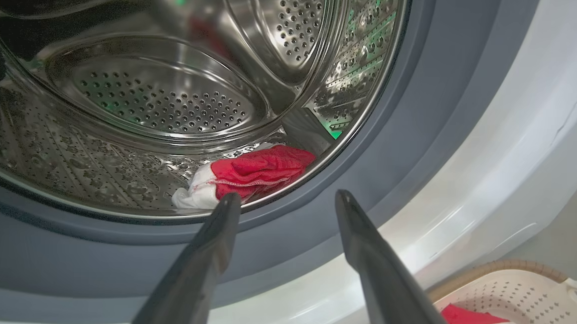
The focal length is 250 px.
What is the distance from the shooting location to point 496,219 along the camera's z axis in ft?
0.61

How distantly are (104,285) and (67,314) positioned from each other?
0.081 ft

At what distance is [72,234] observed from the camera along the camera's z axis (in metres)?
0.16

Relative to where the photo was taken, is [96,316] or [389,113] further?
[389,113]

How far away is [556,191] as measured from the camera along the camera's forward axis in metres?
0.17

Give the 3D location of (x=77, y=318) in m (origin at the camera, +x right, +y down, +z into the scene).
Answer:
(-0.119, 0.088, 0.133)

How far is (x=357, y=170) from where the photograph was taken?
20.9 cm

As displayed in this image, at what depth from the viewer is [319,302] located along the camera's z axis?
204 millimetres

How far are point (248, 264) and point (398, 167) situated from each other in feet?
0.46

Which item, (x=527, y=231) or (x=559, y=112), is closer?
(x=559, y=112)

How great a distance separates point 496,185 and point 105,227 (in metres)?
0.29

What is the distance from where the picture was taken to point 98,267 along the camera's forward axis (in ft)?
0.53

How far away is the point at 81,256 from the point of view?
0.520ft

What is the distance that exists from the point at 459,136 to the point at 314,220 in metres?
0.12

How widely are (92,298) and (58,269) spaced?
0.03 m

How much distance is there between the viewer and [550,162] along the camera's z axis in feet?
0.52

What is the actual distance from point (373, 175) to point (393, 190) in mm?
21

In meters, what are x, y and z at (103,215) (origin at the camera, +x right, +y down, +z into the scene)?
(-0.142, 0.041, 0.186)

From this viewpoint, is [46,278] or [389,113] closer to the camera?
[46,278]

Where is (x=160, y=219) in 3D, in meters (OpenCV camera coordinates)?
(-0.112, 0.050, 0.214)

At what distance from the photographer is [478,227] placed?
0.630ft
